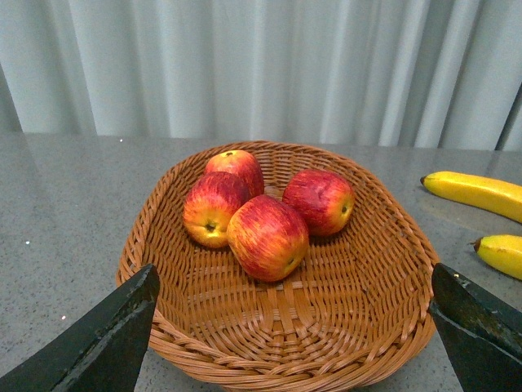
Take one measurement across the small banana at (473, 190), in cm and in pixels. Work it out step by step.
Actual size ≈ 4.2 cm
Edges: (469, 205), (479, 175)
Apparent size = √((479 - 469)² + (205 - 175)²) = 32 px
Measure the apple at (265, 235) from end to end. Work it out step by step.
Actual size ≈ 6.8 cm
Edges: (241, 206), (293, 268)
Apparent size = √((293 - 241)² + (268 - 206)²) = 81 px
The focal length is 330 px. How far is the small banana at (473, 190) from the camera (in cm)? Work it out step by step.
Depth = focal length · actual size / apparent size = 330 · 4.2 / 32 = 43.3 cm
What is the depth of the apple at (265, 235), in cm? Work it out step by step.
Depth = focal length · actual size / apparent size = 330 · 6.8 / 81 = 27.7 cm
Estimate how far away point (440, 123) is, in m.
0.630
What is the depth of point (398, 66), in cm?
58.5
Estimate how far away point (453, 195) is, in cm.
45.3
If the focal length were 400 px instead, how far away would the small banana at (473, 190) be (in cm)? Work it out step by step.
Depth = focal length · actual size / apparent size = 400 · 4.2 / 32 = 52.5 cm
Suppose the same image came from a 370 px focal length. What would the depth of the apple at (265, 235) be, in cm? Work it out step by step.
Depth = focal length · actual size / apparent size = 370 · 6.8 / 81 = 31.1 cm
